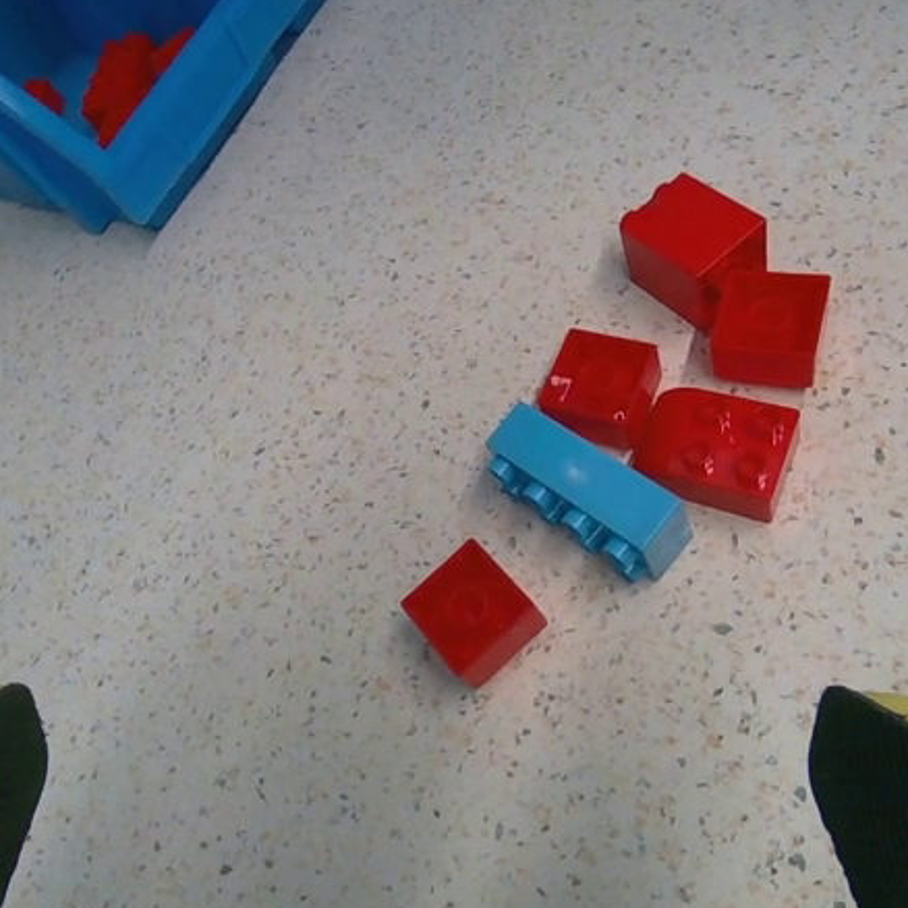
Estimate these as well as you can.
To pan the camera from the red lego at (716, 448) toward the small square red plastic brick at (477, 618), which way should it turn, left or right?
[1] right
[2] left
[2]
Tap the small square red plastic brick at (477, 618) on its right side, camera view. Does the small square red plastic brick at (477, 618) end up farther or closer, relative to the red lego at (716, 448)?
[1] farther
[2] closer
[1]
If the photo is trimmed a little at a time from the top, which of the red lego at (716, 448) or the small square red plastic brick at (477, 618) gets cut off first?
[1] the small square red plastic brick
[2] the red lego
[2]
